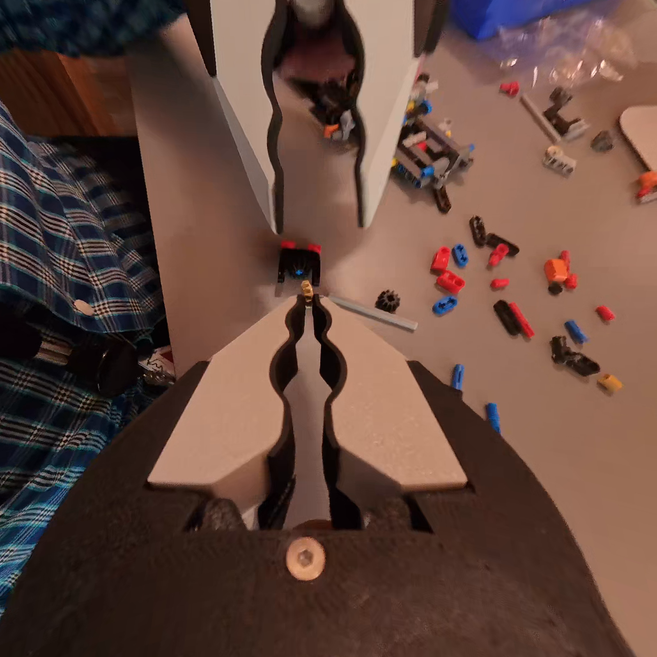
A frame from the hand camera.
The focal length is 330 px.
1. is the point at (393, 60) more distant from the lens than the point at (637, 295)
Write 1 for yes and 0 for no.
0
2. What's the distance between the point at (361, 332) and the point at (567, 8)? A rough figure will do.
Close to 49cm.
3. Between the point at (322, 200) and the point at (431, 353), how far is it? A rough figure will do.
12cm or so.
